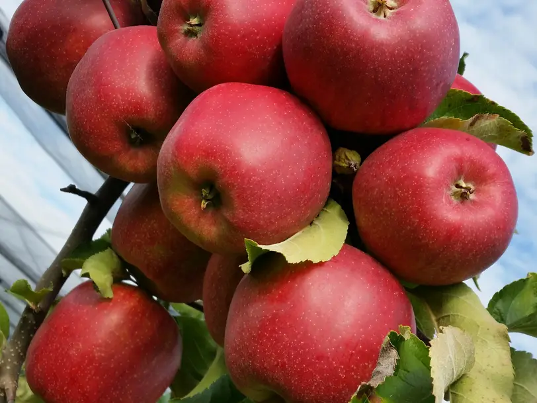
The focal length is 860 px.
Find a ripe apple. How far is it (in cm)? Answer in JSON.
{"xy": [243, 167], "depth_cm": 34.7}
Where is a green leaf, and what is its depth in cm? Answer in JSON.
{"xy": [308, 239], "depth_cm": 36.3}
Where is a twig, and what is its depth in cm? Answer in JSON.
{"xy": [79, 192], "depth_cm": 47.3}
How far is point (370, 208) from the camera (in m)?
0.366
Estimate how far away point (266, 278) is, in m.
0.361
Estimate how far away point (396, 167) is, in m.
0.362
